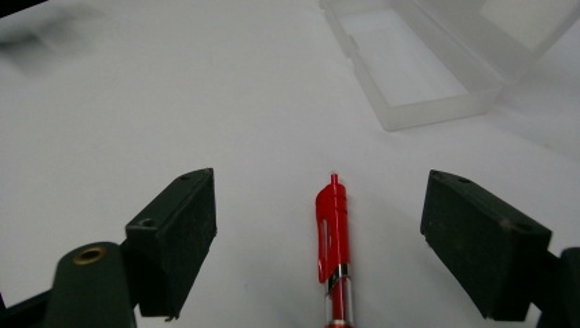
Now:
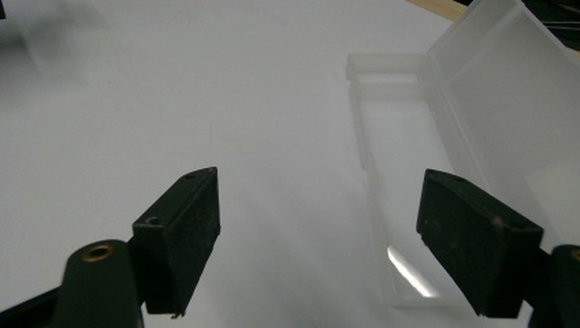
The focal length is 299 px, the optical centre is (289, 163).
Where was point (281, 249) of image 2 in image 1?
[288, 116]
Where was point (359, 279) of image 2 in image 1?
[361, 121]
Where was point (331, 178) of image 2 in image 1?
[323, 67]
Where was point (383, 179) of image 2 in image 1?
[368, 60]
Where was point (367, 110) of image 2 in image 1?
[344, 21]
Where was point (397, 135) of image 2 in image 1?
[374, 32]
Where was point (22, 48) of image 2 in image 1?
[34, 40]
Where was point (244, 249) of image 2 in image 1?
[256, 122]
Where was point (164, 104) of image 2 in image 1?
[166, 51]
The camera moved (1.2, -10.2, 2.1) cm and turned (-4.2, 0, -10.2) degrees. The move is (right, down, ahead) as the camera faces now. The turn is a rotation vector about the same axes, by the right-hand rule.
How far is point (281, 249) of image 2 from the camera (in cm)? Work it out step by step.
Same point in image 1: (288, 116)
Lens distortion: small
Without the rotation = (288, 116) rotated by (4.2, 0, 10.2) degrees = (298, 94)
Disparity in y = 94 - 249 = -155 px
Pixels from centre = 94 - 163 = -69 px
Depth = (focal length * move down - pixels from centre * move ahead) / disparity = (299 * (-10.2) - (-69) * 2.1) / (-155) = (-3049.8 - (-144.9)) / (-155) = -2904.9 / (-155) = 18.7 cm
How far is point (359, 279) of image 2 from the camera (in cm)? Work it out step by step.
Same point in image 1: (361, 121)
Lens distortion: small
Without the rotation = (361, 121) rotated by (4.2, 0, 10.2) degrees = (370, 112)
Disparity in y = 112 - 279 = -167 px
Pixels from centre = 112 - 163 = -51 px
Depth = (focal length * move down - pixels from centre * move ahead) / disparity = (299 * (-10.2) - (-51) * 2.1) / (-167) = (-3049.8 - (-107.1)) / (-167) = -2942.7 / (-167) = 17.6 cm
